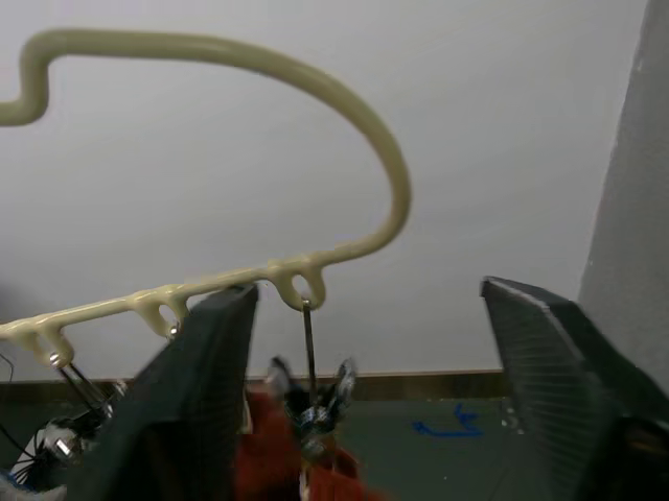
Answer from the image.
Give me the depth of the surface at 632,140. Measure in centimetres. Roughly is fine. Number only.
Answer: 62
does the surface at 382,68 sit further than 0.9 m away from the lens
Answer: No.
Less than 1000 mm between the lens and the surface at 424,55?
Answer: Yes.
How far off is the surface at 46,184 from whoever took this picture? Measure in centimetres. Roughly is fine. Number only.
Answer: 77
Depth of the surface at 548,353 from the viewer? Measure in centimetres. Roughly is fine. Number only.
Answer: 7
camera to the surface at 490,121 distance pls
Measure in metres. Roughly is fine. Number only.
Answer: 0.66
